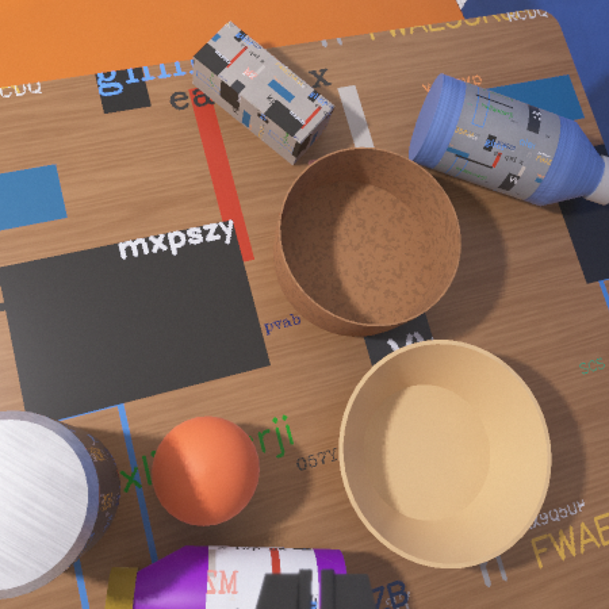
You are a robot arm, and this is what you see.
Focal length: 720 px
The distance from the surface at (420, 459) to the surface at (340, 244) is 5.6 in.
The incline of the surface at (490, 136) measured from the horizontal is 26 degrees.
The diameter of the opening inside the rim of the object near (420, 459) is 4.7 in.
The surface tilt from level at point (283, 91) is 0 degrees.
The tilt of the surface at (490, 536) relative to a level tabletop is 61 degrees.
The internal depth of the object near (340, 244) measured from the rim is 1.8 in.
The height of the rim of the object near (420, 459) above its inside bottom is 1.4 in.
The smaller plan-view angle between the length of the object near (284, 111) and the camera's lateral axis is 38 degrees.
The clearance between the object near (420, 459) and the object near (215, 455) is 1.7 in.
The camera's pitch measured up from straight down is 15 degrees.
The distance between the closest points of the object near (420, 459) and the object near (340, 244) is 0.5 in.
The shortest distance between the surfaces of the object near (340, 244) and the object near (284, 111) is 0.7 in.
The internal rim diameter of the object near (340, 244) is 4.2 in.
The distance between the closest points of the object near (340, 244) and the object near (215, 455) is 3.0 in.
